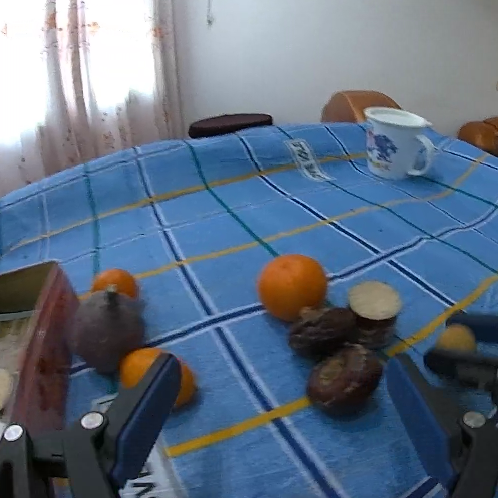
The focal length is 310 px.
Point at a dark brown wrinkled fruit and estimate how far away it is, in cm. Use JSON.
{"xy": [345, 379], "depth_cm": 13.5}
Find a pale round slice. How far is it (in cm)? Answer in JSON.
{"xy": [372, 300], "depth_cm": 17.9}
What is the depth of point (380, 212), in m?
0.33
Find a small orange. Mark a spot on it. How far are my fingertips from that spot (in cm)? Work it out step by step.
Where the fingertips would meet: pixel (281, 355), depth ≈ 13.1 cm
Small orange: pixel (292, 282), depth ≈ 19.1 cm
Forward = object depth - fingertip depth = 19.1 - 13.1 = 6.0 cm
Right of the fingertips ≈ 0.7 cm
Down from the fingertips ≈ -3.1 cm
Distance = sqrt(forward^2 + right^2 + down^2) = sqrt(6.0^2 + 0.7^2 + (-3.1)^2) = 6.8 cm
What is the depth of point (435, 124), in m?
2.18
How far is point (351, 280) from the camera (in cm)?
23.7
